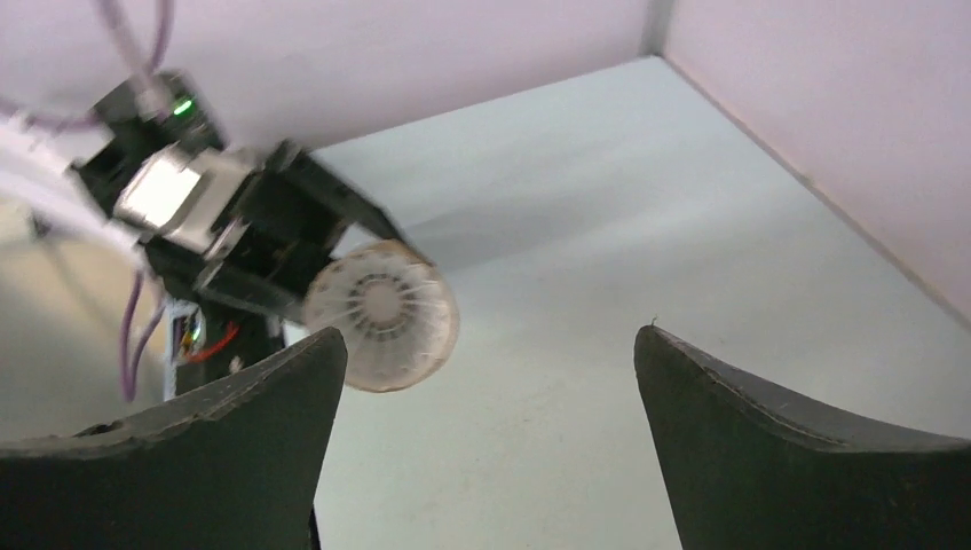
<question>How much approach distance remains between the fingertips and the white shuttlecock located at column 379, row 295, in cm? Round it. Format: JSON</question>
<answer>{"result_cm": 6}</answer>
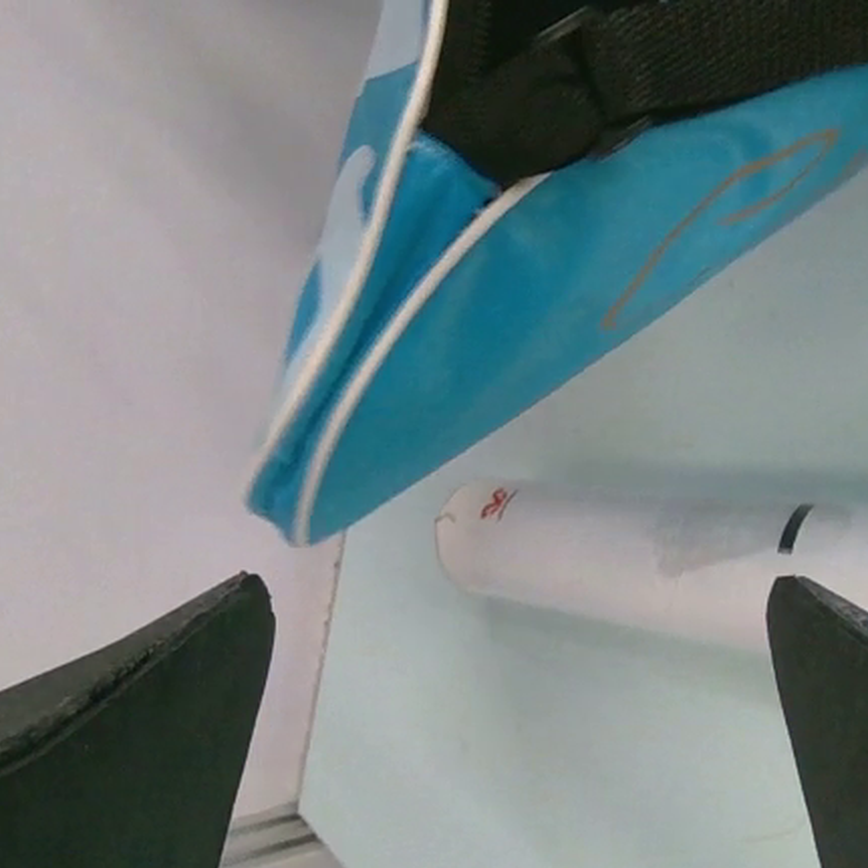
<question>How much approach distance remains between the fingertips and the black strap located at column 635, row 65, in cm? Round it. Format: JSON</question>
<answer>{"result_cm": 8}</answer>
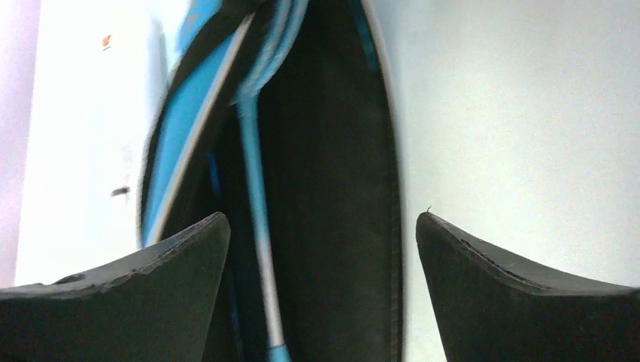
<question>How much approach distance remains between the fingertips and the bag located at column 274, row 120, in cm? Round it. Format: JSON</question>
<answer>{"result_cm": 16}</answer>
